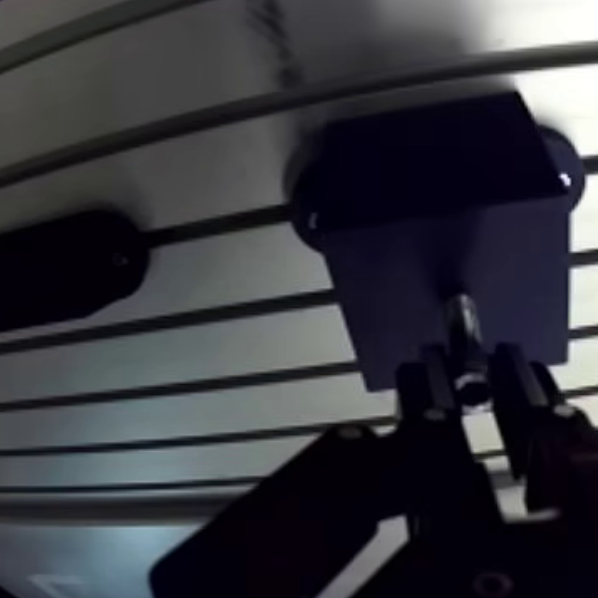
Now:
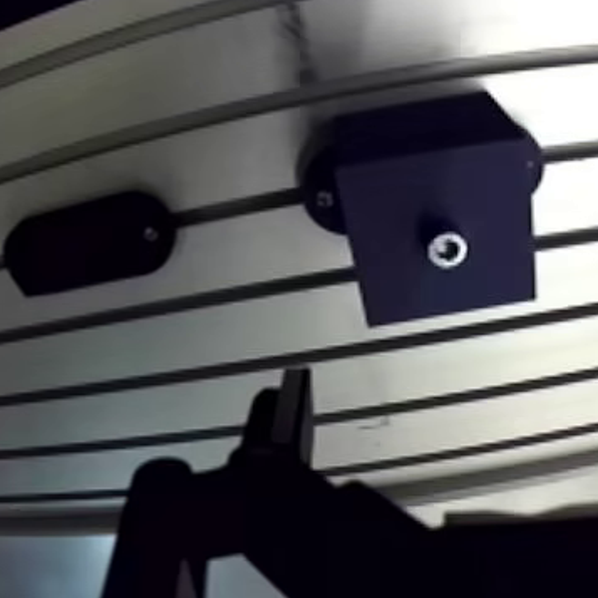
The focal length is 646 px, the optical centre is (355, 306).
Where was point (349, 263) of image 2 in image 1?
hidden
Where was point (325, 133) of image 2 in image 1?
[317, 144]
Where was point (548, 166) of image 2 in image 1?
[591, 177]
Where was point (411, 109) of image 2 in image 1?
[421, 120]
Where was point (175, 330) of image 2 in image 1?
[160, 347]
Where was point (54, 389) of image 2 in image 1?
[42, 396]
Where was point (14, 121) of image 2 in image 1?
out of view
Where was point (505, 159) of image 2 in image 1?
[537, 217]
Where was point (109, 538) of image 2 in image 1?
[113, 529]
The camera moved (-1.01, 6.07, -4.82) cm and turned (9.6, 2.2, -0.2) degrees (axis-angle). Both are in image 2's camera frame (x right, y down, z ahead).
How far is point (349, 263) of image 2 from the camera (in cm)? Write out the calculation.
In image 1: hidden, so can't triangulate
Estimated depth ≈ 34.0 cm
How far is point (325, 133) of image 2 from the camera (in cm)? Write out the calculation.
In image 1: (317, 144)
Lens distortion: small
Without the rotation = (317, 144) rotated by (-9.6, -2.2, 0.2) degrees = (294, 255)
Disparity in y = 255 - 133 = 122 px
Pixels from centre = 255 - 306 = -51 px
Depth = (focal length × move down - pixels from centre × move ahead) / disparity = (646 × 6.07 - (-51) × (-4.82)) / 122 = (3921.22 - 245.82) / 122 = 3675.4 / 122 = 30.1 cm
